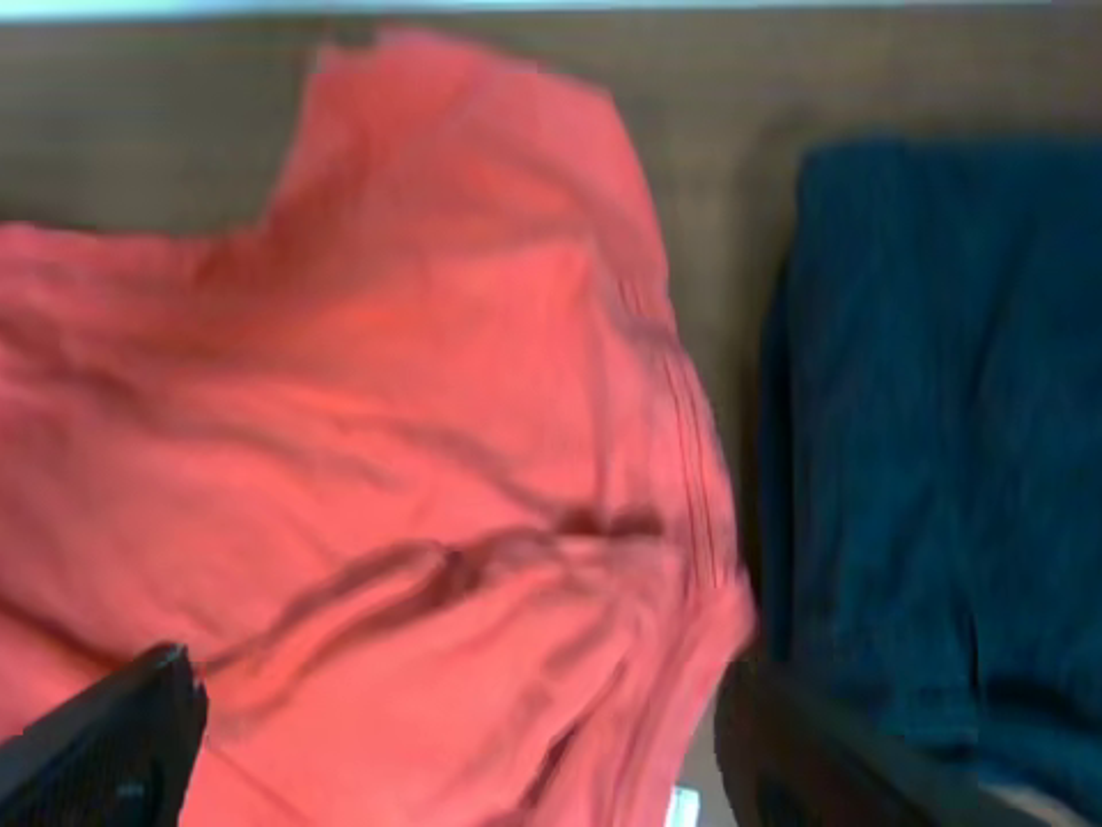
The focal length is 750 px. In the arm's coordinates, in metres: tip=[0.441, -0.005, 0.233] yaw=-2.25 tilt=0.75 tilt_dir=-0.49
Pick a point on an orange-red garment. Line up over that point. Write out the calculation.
Orange-red garment: pixel (313, 444)
Spot straight below the gripper: (554, 659)
Error right in the picture ≈ -0.115 m
Error up in the picture ≈ 0.099 m
Picture right, in the arm's axes = (cos(yaw), sin(yaw)) = (cos(-2.25), sin(-2.25)) = (-0.628, -0.778)
Picture up, in the arm's axes = (-sin(yaw), cos(yaw)) = (0.778, -0.628)
Move = error right × picture right + error up × picture up = -0.115 × (-0.628, -0.778) + 0.099 × (0.778, -0.628) = (0.149, 0.027) m
Goal = tip + move = (0.441, -0.005) + (0.149, 0.027) = (0.590, 0.022) m
Length of the move = √(0.149² + 0.027²) = 0.151 m
Lined up before moving (within 0.02 m)? 0.151 ≥ 0.02, so no
